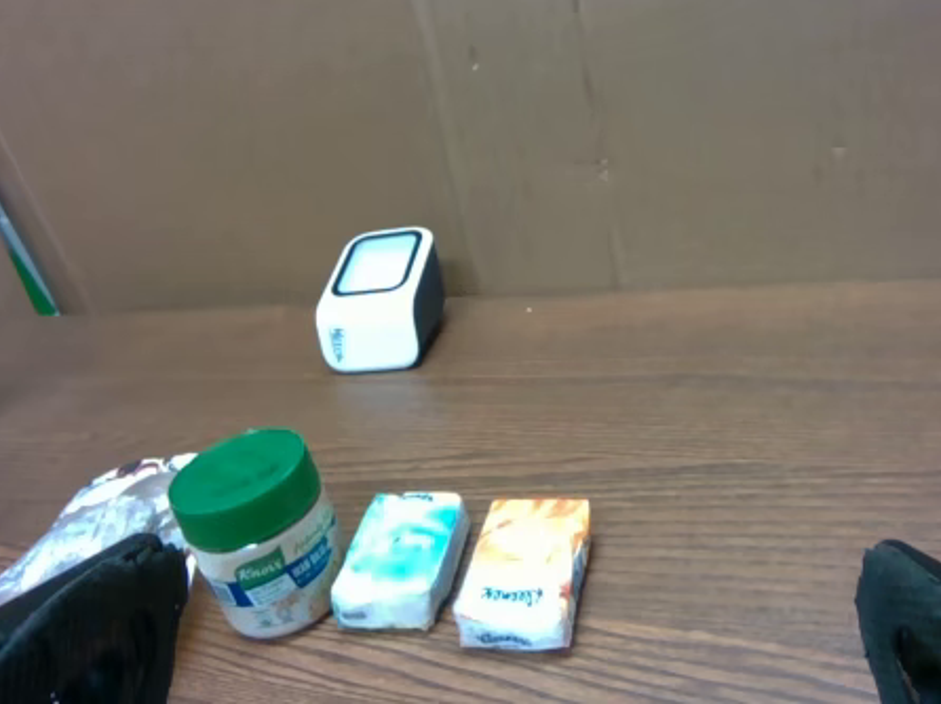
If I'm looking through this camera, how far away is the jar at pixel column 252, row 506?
around 30.2 cm
